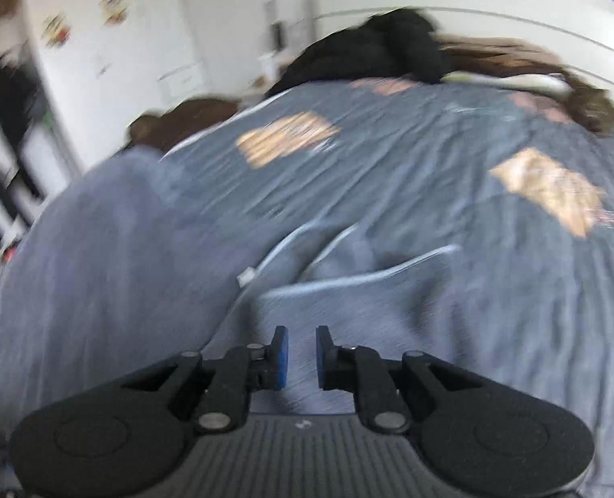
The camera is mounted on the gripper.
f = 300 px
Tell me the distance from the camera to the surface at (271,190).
17.2 inches.
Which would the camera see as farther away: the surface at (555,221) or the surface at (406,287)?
The surface at (555,221).
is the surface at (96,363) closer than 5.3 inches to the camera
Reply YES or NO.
NO.
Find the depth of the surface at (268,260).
12.0 inches.
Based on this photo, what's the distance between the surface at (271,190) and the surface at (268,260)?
6.5 inches.
